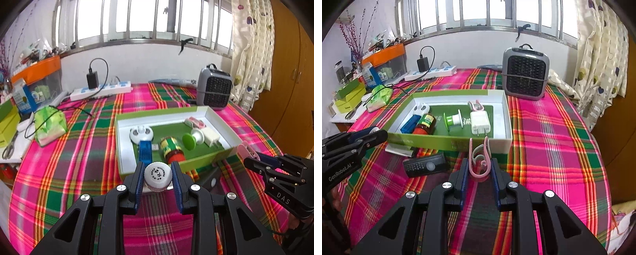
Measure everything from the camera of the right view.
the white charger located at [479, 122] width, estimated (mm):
31
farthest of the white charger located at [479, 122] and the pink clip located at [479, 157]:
white charger
